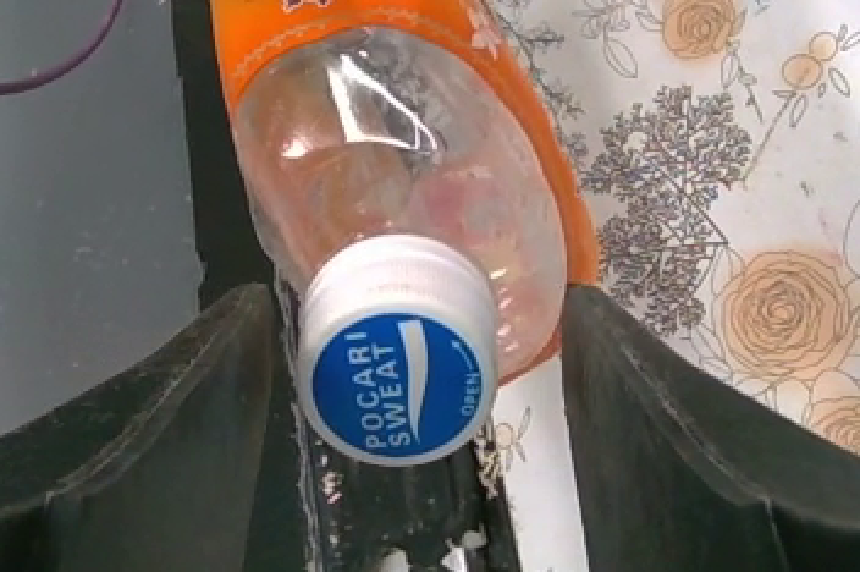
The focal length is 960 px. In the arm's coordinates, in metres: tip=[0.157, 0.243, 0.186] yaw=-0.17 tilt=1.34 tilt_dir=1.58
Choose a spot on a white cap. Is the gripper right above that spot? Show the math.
White cap: at (394, 360)
Going straight down, the gripper lands at: (417, 305)
Gap right in the image: about 0.003 m
Gap up in the image: about -0.011 m
Image right, in the arm's axes = (cos(yaw), sin(yaw)) = (cos(-0.17), sin(-0.17)) = (0.986, -0.169)
Image up, in the arm's axes = (-sin(yaw), cos(yaw)) = (0.169, 0.986)
Move = gap right * image right + gap up * image up = 0.003 * (0.986, -0.169) + (-0.011) * (0.169, 0.986) = (0.001, -0.011) m
New position = tip + move = (0.157, 0.243) + (0.001, -0.011) = (0.158, 0.232) m
Distance to move = sqrt(0.001^2 + (-0.011)^2) = 0.011 m
Lined up (within 0.02 m)? 0.011 < 0.02, so yes
